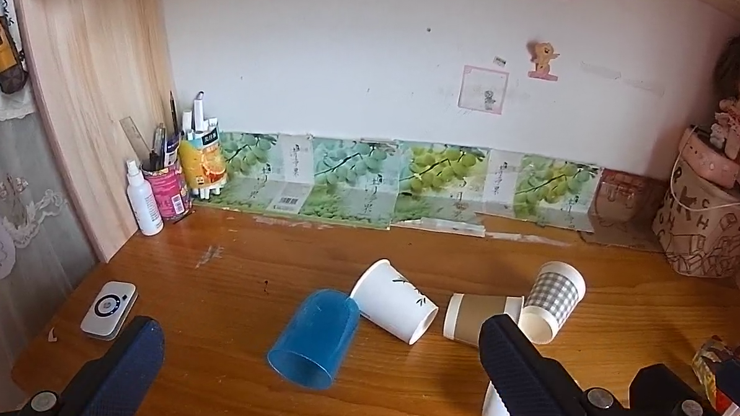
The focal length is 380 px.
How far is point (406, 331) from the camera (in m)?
0.387
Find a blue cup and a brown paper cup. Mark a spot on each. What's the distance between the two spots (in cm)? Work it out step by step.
Blue cup: pixel (309, 350), depth ~ 35.3 cm
Brown paper cup: pixel (467, 310), depth ~ 38.1 cm
Offset across the image ~ 17.2 cm
Depth offset = 38.1 - 35.3 = 2.8 cm
Straight-line distance = sqrt(offset across the image**2 + depth offset**2) = sqrt(17.2**2 + 2.8**2) = 17.4 cm
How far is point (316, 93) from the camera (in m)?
0.615
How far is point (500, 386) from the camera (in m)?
0.089
